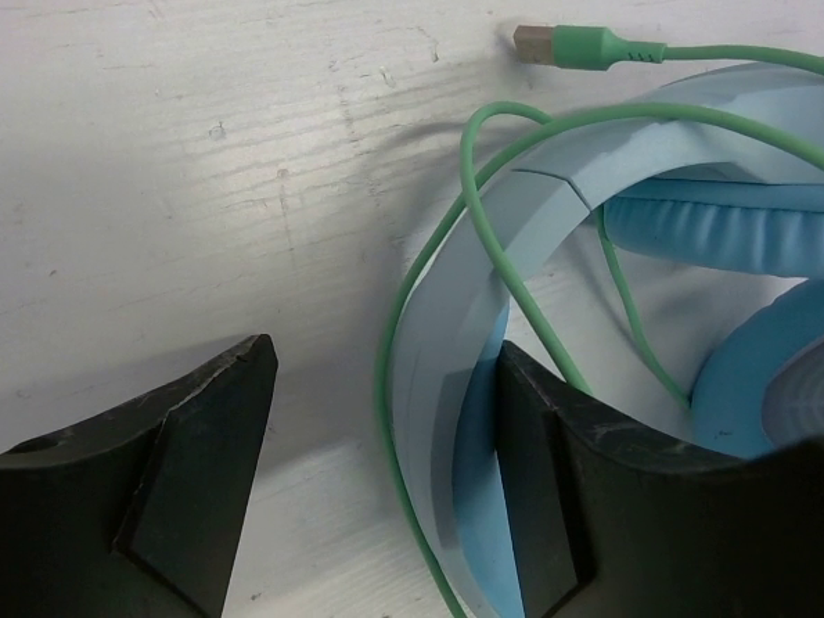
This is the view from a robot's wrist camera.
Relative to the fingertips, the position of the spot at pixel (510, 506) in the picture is lower.
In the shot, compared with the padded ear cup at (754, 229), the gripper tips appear lower.
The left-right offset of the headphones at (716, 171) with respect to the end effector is 8.5 cm right.
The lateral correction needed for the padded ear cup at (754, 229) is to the right.
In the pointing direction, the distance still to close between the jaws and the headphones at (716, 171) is 2.7 cm.
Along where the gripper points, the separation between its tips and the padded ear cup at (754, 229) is 1.5 cm.
